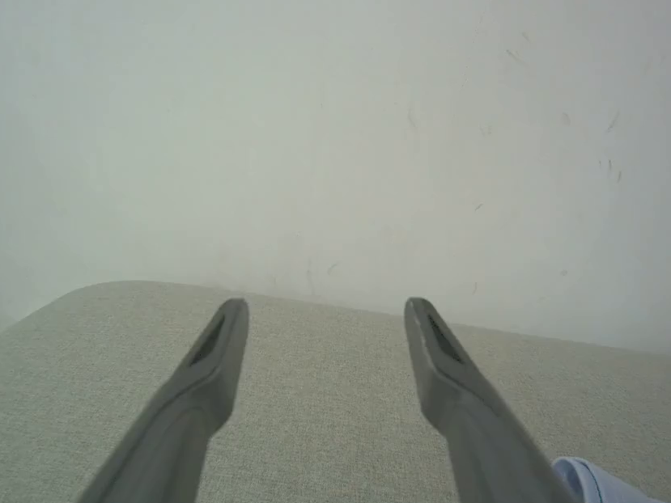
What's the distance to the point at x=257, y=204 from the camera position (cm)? Approximately 61.4cm.
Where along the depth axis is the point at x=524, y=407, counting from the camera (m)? Depth: 0.334m.
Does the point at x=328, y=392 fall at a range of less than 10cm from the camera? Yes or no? no
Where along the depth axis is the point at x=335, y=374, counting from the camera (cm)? Depth: 35.5cm.
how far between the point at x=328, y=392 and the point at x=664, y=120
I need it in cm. approx 54.5cm
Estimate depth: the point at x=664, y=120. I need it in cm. Approximately 49.8cm.
